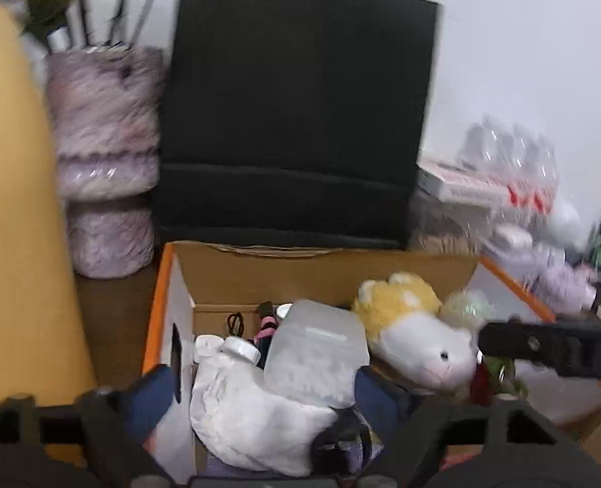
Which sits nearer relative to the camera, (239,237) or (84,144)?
(84,144)

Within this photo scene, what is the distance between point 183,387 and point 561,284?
1.549ft

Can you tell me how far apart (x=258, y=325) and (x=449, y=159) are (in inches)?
14.07

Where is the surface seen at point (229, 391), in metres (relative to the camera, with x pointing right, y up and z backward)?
(-0.046, -0.097, -0.237)

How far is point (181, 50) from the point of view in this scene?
0.996ft

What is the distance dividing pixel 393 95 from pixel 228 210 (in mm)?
197

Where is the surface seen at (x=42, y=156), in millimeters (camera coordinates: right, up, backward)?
(-109, 40, -136)

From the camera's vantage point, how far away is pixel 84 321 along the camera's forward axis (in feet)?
1.002

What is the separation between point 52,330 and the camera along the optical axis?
0.150 metres

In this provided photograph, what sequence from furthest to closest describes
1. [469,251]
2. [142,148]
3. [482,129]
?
[482,129], [469,251], [142,148]

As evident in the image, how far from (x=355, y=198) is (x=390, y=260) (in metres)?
0.073

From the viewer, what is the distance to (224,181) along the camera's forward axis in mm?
359

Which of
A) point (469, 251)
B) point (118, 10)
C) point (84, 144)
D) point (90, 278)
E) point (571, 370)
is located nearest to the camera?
point (571, 370)

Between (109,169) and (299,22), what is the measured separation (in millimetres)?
220

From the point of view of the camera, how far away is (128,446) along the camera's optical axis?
6.5 centimetres

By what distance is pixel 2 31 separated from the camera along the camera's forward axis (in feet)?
0.332

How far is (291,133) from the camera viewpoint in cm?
35.2

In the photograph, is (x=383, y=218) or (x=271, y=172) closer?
(x=271, y=172)

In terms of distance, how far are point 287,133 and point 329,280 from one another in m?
0.142

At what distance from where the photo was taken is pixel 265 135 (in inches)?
13.75

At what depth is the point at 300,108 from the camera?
13.52 inches

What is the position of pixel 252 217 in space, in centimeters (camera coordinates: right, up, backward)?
(-4.7, 2.6, -37.8)

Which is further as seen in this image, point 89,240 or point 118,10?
point 89,240
